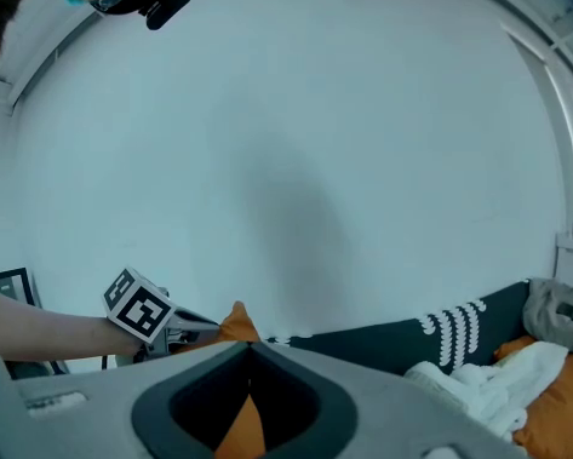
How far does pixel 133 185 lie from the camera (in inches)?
19.59

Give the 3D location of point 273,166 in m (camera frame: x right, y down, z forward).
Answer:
(-0.034, -0.176, 0.502)

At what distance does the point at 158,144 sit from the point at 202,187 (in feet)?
0.796

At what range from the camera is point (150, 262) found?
0.501 meters

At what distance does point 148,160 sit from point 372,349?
3.025ft

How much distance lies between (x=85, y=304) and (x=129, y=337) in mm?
837

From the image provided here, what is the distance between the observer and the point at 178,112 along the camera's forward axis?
497 millimetres

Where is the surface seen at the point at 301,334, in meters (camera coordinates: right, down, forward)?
(0.053, 0.317, 0.505)

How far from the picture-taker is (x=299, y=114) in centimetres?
49.9

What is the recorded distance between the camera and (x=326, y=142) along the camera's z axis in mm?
501

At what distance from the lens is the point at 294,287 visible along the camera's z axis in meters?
0.506

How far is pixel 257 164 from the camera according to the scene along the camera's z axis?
1.645 feet

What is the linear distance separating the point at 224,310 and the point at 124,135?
757mm

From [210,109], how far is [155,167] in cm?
26.1

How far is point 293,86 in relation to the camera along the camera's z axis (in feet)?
1.631

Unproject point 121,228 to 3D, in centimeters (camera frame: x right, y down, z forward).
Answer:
(-59.0, -1.9, 49.8)

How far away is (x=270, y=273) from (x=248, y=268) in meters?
0.064

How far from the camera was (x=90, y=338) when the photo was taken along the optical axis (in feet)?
0.392
